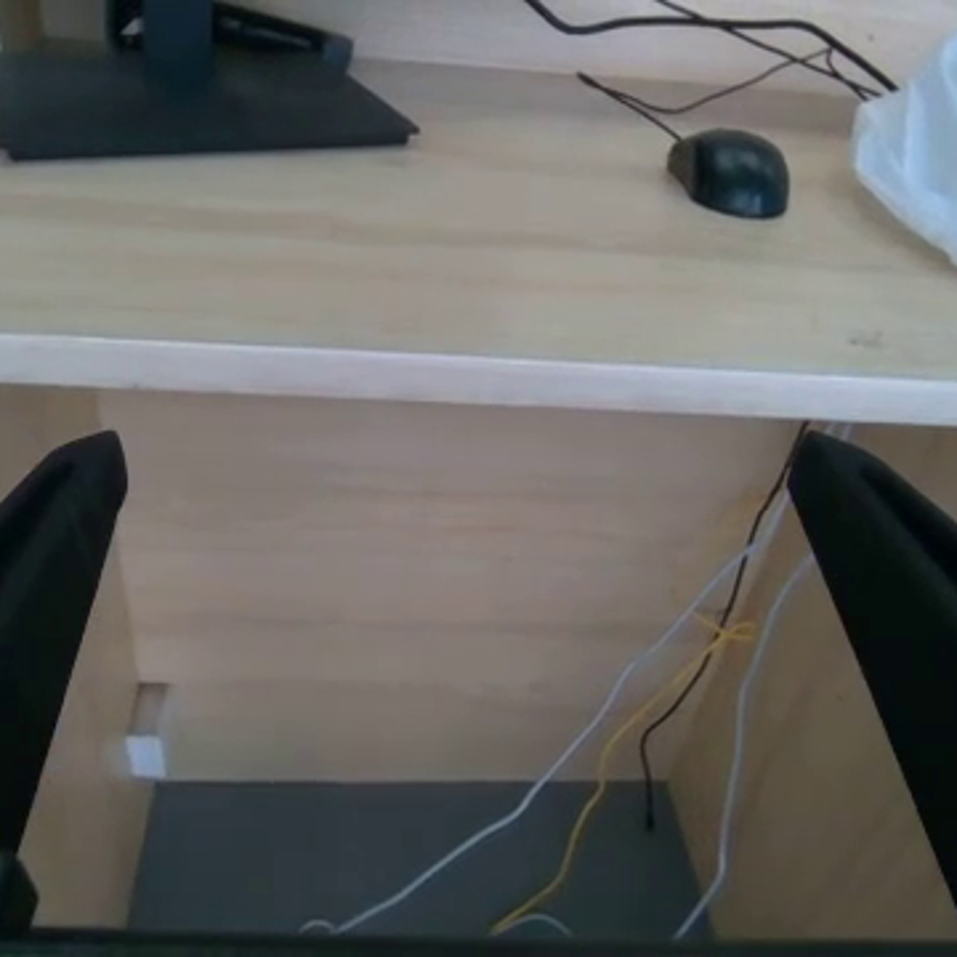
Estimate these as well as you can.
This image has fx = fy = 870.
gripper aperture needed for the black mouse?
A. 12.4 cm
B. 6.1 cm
B
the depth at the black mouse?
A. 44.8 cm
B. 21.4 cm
A
